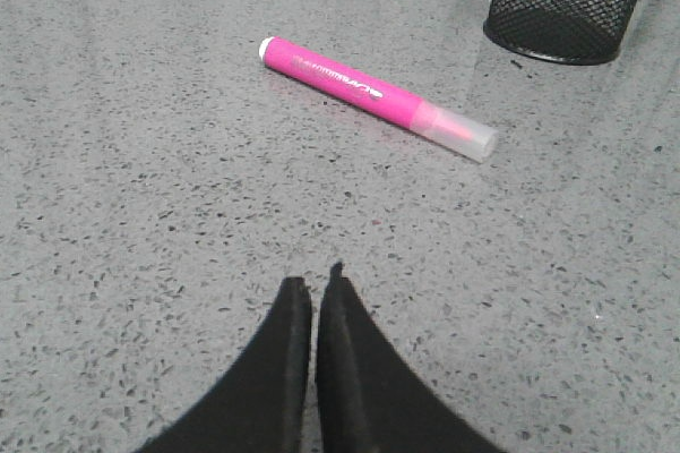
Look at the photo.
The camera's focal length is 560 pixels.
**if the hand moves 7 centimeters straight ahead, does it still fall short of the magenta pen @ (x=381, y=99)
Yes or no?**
Yes

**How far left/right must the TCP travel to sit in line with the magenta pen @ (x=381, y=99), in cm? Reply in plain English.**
The TCP must translate sideways to align with the magenta pen @ (x=381, y=99), by 3.2 centimeters to the right.

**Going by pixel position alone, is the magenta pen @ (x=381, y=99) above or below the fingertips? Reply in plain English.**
The magenta pen @ (x=381, y=99) appears above the fingertips in the frame.

